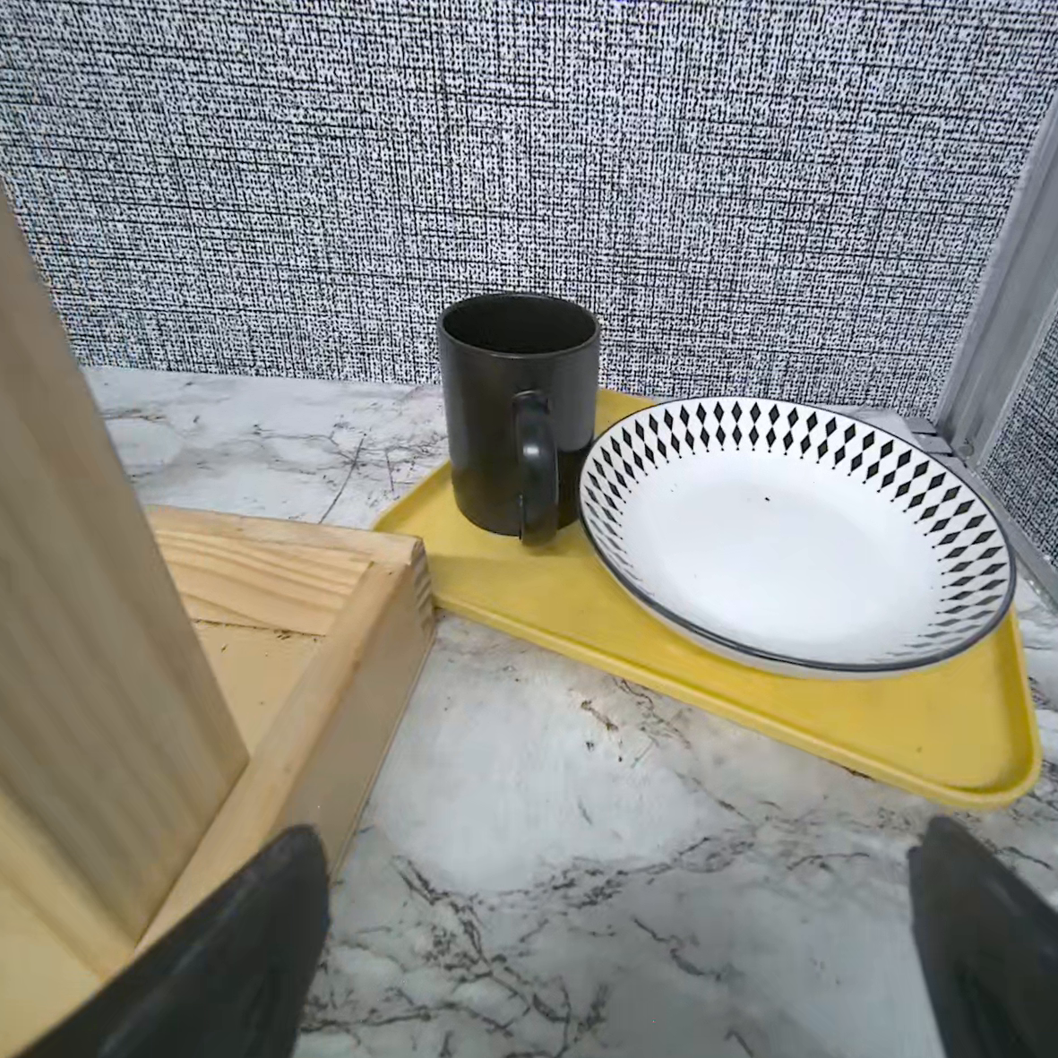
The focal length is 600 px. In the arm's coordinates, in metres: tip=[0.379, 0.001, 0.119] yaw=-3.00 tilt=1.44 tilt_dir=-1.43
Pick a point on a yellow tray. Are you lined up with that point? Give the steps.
Yellow tray: pixel (875, 736)
Where the gripper would land, going straight down: below the image
Error right in the image ≈ 0.102 m
Error up in the image ≈ 0.099 m
Image right, in the arm's axes = (cos(yaw), sin(yaw)) = (cos(-3.00), sin(-3.00)) = (-0.990, -0.141)
Image up, in the arm's axes = (-sin(yaw), cos(yaw)) = (0.141, -0.990)
Move = error right × image right + error up × image up = 0.102 × (-0.990, -0.141) + 0.099 × (0.141, -0.990) = (-0.087, -0.112) m
Target = tip + move = (0.379, 0.001) + (-0.087, -0.112) = (0.292, -0.111) m
Distance to move = √((-0.087)² + (-0.112)²) = 0.142 m
Lined up (within 0.02 m)? 0.142 ≥ 0.02, so no
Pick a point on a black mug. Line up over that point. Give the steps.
Black mug: pixel (517, 427)
Where the gripper would land, going straight down: below the image
Error right in the image ≈ -0.042 m
Error up in the image ≈ 0.174 m
Image right, in the arm's axes = (cos(yaw), sin(yaw)) = (cos(-3.00), sin(-3.00)) = (-0.990, -0.141)
Image up, in the arm's axes = (-sin(yaw), cos(yaw)) = (0.141, -0.990)
Move = error right × image right + error up × image up = -0.042 × (-0.990, -0.141) + 0.174 × (0.141, -0.990) = (0.066, -0.166) m
Target = tip + move = (0.379, 0.001) + (0.066, -0.166) = (0.445, -0.165) m
Distance to move = √(0.066² + (-0.166)²) = 0.179 m
Lined up before the move (within 0.02 m)? 0.179 ≥ 0.02, so no
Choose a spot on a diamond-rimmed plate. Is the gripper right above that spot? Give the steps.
Diamond-rimmed plate: pixel (790, 539)
Where the gripper would land, going straight down: below the image
Error right in the image ≈ 0.092 m
Error up in the image ≈ 0.205 m
Image right, in the arm's axes = (cos(yaw), sin(yaw)) = (cos(-3.00), sin(-3.00)) = (-0.990, -0.141)
Image up, in the arm's axes = (-sin(yaw), cos(yaw)) = (0.141, -0.990)
Move = error right × image right + error up × image up = 0.092 × (-0.990, -0.141) + 0.205 × (0.141, -0.990) = (-0.062, -0.216) m
Target = tip + move = (0.379, 0.001) + (-0.062, -0.216) = (0.317, -0.215) m
Distance to move = √((-0.062)² + (-0.216)²) = 0.225 m
Lined up (within 0.02 m)? 0.225 ≥ 0.02, so no
